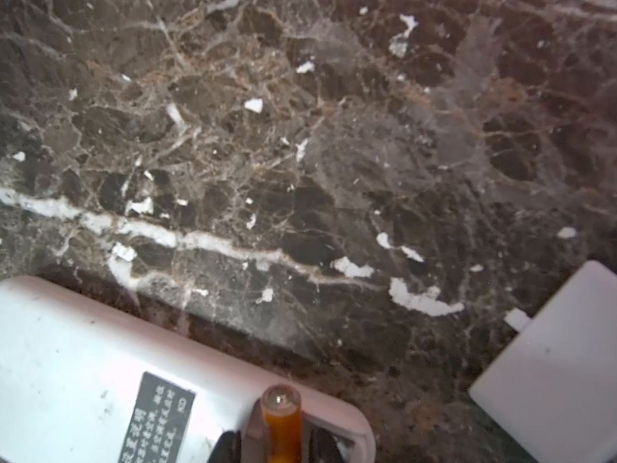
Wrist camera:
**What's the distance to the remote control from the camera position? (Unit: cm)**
11.1 cm

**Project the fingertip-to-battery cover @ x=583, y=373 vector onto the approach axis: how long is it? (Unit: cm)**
0.8 cm

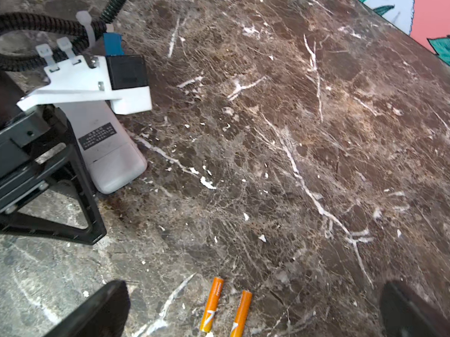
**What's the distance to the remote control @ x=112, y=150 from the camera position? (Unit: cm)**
28.2 cm

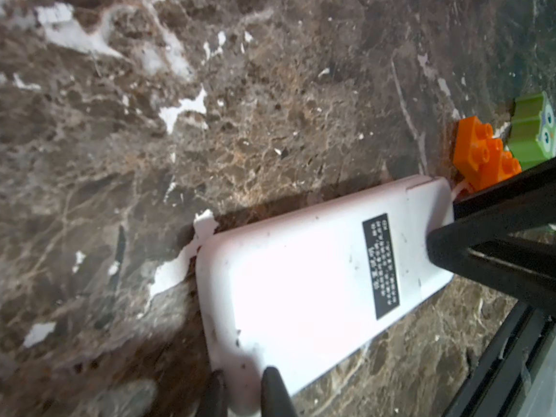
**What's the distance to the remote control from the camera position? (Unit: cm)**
10.7 cm

